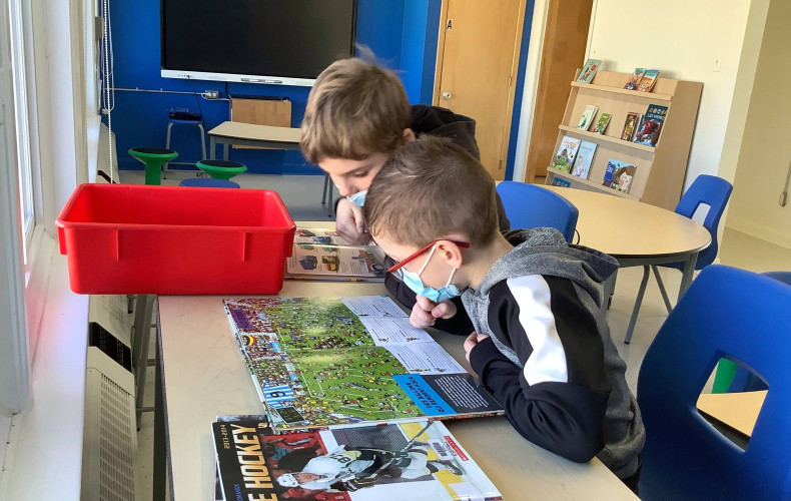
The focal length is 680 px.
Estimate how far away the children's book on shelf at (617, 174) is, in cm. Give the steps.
Endpoints: (622, 161), (614, 189)
True size ≈ 21.2 cm
Size in the image = √((622 - 614)² + (189 - 161)²) = 29 px
Distance from the camera = focal length × true size / size in the image = 680 × 21.2 / 29 = 497.1 cm
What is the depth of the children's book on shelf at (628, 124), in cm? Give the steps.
Endpoints: (634, 112), (625, 140)
True size ≈ 21.1 cm
Size in the image = √((634 - 625)² + (140 - 112)²) = 29 px
Distance from the camera = focal length × true size / size in the image = 680 × 21.1 / 29 = 494.8 cm
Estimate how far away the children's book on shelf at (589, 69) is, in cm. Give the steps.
Endpoints: (594, 59), (582, 83)
True size ≈ 21.4 cm
Size in the image = √((594 - 582)² + (83 - 59)²) = 27 px
Distance from the camera = focal length × true size / size in the image = 680 × 21.4 / 27 = 539.0 cm
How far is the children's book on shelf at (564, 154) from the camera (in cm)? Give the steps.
Endpoints: (571, 137), (559, 170)
True size ≈ 28.5 cm
Size in the image = √((571 - 559)² + (170 - 137)²) = 35 px
Distance from the camera = focal length × true size / size in the image = 680 × 28.5 / 35 = 553.7 cm
